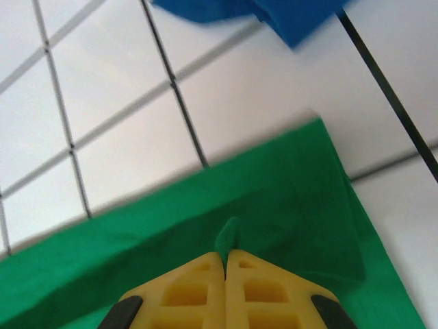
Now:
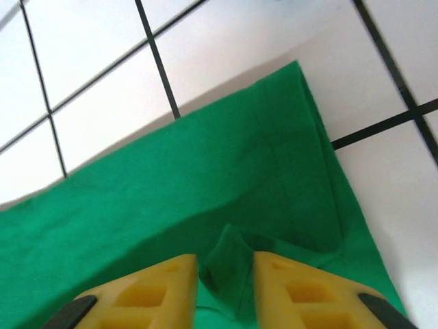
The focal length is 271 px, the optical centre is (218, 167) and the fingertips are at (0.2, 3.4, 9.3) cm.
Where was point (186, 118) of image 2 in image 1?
[215, 168]
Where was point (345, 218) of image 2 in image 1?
[364, 242]
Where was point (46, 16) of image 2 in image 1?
[70, 60]
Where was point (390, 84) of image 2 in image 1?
[399, 127]
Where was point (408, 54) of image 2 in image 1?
[413, 100]
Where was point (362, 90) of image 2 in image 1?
[375, 133]
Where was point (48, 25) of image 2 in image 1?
[72, 68]
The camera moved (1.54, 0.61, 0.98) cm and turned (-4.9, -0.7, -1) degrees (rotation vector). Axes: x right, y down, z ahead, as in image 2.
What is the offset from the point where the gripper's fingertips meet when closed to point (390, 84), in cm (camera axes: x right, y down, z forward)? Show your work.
Same point in image 1: (399, 127)
Lens distortion: small
With the camera's turn undone = (399, 127) rotated by (4.9, 0.7, 1) degrees = (408, 106)
Shift in y = 106 - 84 = 22 px
Pixels from centre = 106 - 167 = -61 px
Depth = (focal length * move down - pixels from centre * move ahead) / shift = (271 * 0.61 - (-61) * 0.98) / 22 = (165.31 - (-59.78)) / 22 = 225.09 / 22 = 10.2 cm
Right of the camera = (x - centre x) * depth / focal length = (390 - 218) * 10.2 / 271 = 6.5 cm
Down from the camera = (y - centre y) * depth / focal length = (84 - 167) * 10.2 / 271 = -3.1 cm
Offset = (right, down, depth) - fingertips = (6.5, -3.1, 10.2) - (0.2, 3.4, 9.3) = (6.3, -6.5, 0.9) cm
Between the fingers? no
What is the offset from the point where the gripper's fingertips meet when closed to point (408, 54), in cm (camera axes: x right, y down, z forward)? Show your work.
Same point in image 1: (413, 100)
Lens distortion: small
With the camera's turn undone = (413, 100) rotated by (4.9, 0.7, 1) degrees = (424, 78)
Shift in y = 78 - 54 = 24 px
Pixels from centre = 78 - 167 = -89 px
Depth = (focal length * move down - pixels from centre * move ahead) / shift = (271 * 0.61 - (-89) * 0.98) / 24 = (165.31 - (-87.22)) / 24 = 252.53 / 24 = 10.5 cm
Right of the camera = (x - centre x) * depth / focal length = (408 - 218) * 10.5 / 271 = 7.4 cm
Down from the camera = (y - centre y) * depth / focal length = (54 - 167) * 10.5 / 271 = -4.4 cm
Offset = (right, down, depth) - fingertips = (7.4, -4.4, 10.5) - (0.2, 3.4, 9.3) = (7.2, -7.8, 1.2) cm
Between the fingers? no
